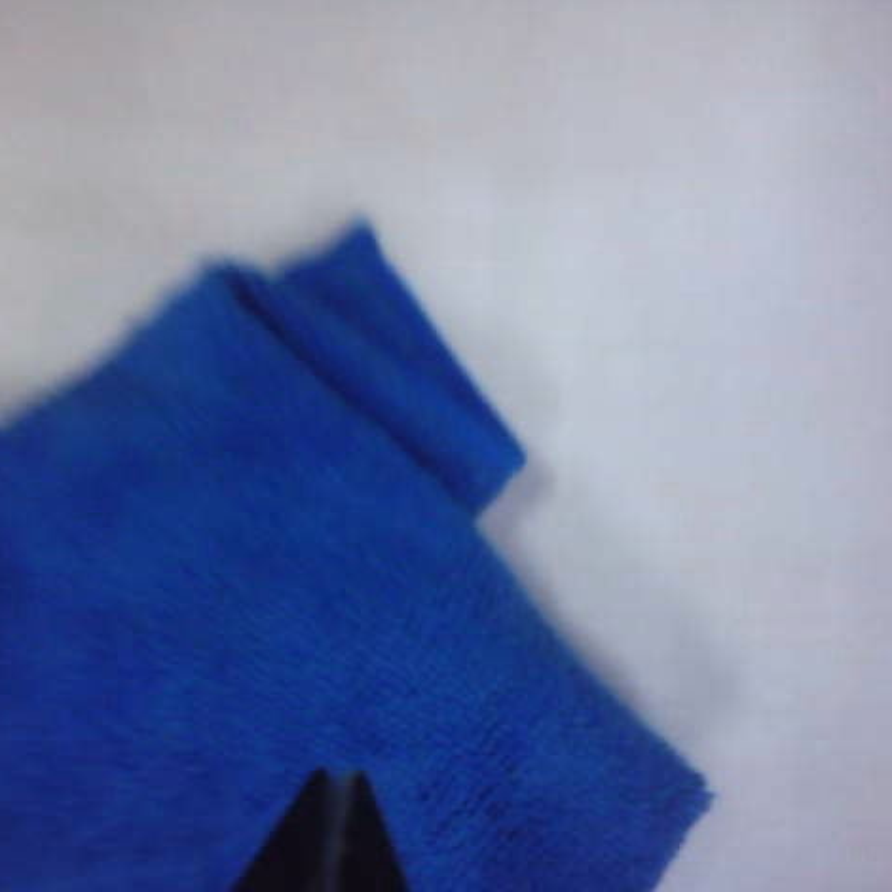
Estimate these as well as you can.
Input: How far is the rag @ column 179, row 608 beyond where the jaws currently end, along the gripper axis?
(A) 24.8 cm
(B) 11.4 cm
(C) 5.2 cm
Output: (C) 5.2 cm
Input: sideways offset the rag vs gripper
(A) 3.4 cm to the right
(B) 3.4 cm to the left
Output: (B) 3.4 cm to the left
